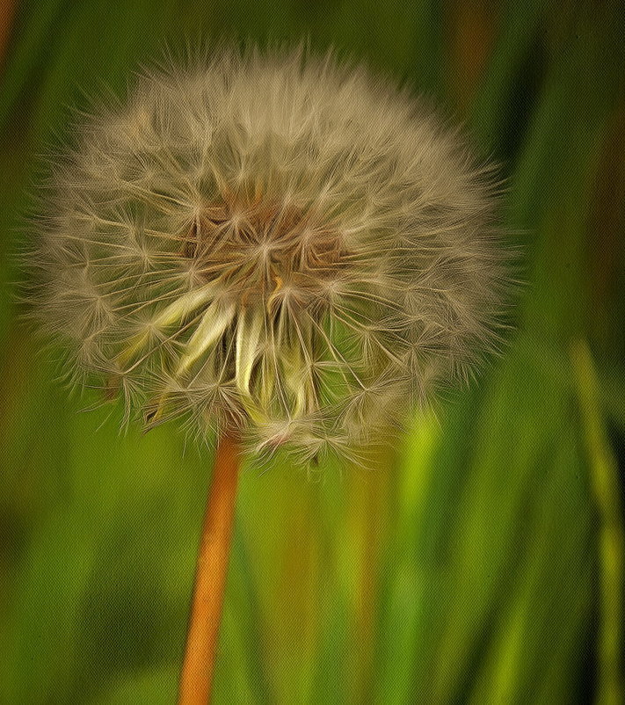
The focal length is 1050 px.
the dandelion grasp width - 0.05 m
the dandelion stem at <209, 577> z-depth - 0.10 m
